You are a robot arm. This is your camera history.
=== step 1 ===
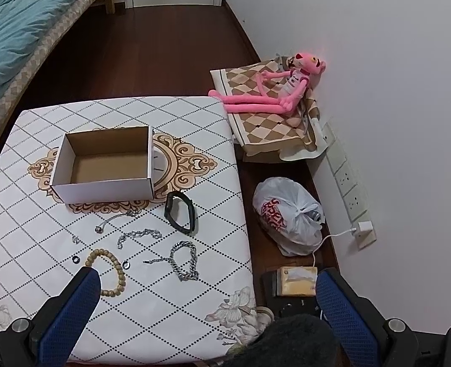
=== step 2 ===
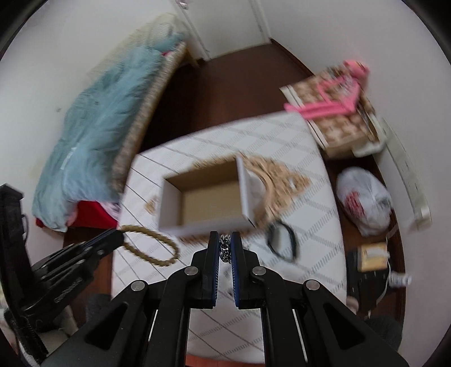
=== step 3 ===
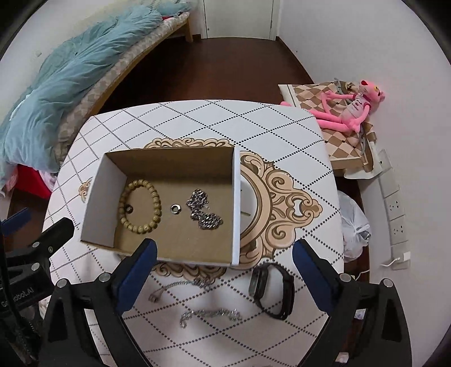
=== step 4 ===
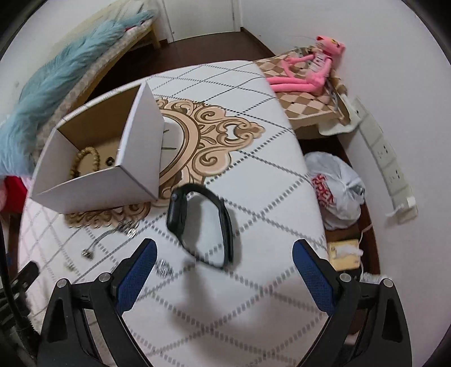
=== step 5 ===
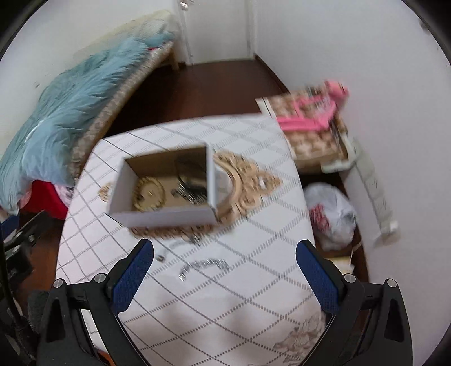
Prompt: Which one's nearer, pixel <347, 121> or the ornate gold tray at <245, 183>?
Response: The ornate gold tray at <245, 183>

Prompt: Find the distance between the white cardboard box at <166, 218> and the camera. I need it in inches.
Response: Around 9.9 in

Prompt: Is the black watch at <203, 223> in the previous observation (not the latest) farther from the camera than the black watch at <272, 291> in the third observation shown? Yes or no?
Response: No

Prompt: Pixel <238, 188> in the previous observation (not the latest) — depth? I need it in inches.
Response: Around 6.6 in

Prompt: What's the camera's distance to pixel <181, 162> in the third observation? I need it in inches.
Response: Around 8.1 in

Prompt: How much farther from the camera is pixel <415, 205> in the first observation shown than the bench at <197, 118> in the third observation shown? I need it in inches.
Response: 7.9 in

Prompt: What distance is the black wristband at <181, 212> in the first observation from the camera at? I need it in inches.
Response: Around 17.7 in

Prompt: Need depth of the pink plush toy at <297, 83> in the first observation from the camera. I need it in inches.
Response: Around 34.4 in

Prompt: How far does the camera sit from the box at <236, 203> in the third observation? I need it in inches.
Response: Around 6.1 in

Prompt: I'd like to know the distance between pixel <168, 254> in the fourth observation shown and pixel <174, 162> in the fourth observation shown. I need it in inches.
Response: Around 3.9 in

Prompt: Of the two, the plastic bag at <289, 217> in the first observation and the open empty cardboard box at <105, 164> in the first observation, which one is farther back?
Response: The plastic bag

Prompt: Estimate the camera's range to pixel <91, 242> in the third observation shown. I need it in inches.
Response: Around 6.3 in

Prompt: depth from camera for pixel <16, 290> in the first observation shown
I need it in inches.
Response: Around 12.4 in

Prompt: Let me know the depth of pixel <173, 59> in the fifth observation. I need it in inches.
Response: Around 65.4 in

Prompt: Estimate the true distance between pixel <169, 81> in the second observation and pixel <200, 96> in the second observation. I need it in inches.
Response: Around 35.8 in

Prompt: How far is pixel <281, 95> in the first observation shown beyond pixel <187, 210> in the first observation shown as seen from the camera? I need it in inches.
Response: Around 18.9 in

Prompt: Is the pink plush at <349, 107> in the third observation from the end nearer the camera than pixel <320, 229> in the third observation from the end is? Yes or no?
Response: No

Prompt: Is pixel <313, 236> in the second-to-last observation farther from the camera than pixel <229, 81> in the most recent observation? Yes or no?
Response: No

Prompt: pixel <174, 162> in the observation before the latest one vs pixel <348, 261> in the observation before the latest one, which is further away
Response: Pixel <348, 261> in the observation before the latest one

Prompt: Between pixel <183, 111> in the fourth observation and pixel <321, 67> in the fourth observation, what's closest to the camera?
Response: Pixel <183, 111> in the fourth observation

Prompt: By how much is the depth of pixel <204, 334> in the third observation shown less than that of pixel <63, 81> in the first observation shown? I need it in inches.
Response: 42.9 in

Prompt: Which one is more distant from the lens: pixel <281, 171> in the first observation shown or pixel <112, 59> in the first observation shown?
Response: Pixel <112, 59> in the first observation shown

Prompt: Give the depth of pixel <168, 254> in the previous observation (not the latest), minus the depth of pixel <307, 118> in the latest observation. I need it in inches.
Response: -23.2 in

